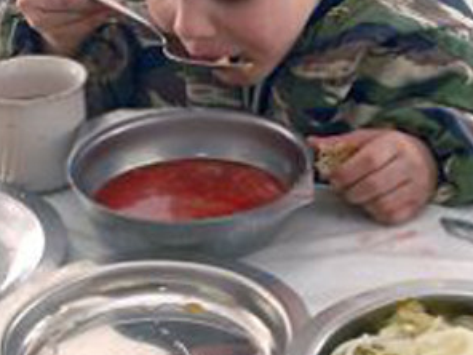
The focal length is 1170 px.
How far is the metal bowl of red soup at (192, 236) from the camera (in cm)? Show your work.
Endpoints: (68, 181), (314, 181)
True span ≈ 21.8 cm
Span in the image = 314 - 68 = 246 px
Depth = focal length * true span / span in the image = 1170 * 21.8 / 246 = 103.7 cm
